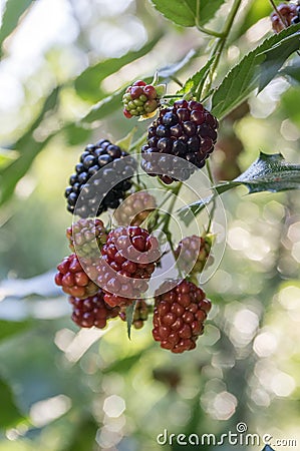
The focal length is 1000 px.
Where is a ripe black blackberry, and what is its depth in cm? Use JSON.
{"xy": [179, 141], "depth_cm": 24.9}
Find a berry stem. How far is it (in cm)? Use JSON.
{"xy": [214, 199], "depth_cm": 27.0}
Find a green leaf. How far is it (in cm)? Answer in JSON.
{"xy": [105, 70], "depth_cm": 37.1}
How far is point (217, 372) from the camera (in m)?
0.48
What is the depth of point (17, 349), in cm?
48.9
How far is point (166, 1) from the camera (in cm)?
29.3
